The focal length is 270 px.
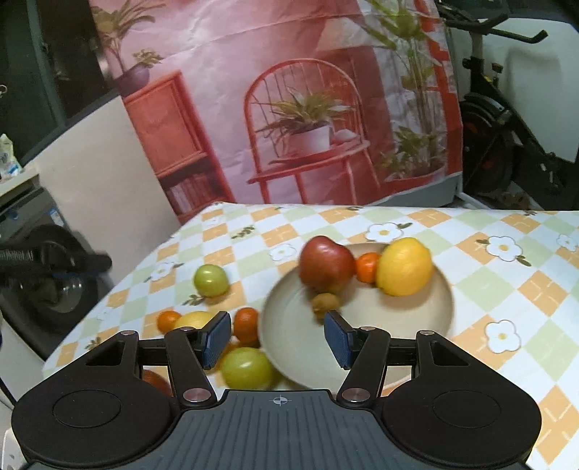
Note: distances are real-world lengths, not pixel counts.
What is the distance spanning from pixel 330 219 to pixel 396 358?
0.377 m

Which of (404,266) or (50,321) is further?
(50,321)

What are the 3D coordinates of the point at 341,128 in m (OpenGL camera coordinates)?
(0.221, 0.431, -0.847)

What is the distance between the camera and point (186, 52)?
2.036 ft

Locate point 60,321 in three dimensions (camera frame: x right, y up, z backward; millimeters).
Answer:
(-858, -272, -790)

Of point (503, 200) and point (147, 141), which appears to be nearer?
point (147, 141)

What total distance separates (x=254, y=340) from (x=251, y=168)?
697mm

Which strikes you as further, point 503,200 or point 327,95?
point 503,200

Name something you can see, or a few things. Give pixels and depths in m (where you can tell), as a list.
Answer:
- red apple (326, 266): 0.271 m
- beige plate (427, 318): 0.228 m
- checked tablecloth (507, 289): 0.213 m
- dark wheeled machine (486, 141): 0.849 m
- green apple (211, 280): 0.350 m
- kiwi (325, 304)

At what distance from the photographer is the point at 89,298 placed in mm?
1013

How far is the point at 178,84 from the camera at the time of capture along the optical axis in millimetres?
669

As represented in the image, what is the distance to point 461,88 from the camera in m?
0.840

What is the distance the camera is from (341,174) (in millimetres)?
934

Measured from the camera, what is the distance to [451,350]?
0.071 m

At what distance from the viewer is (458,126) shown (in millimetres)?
889

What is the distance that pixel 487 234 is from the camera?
0.291m

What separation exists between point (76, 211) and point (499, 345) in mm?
1505

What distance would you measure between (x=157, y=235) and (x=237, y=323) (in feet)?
3.581
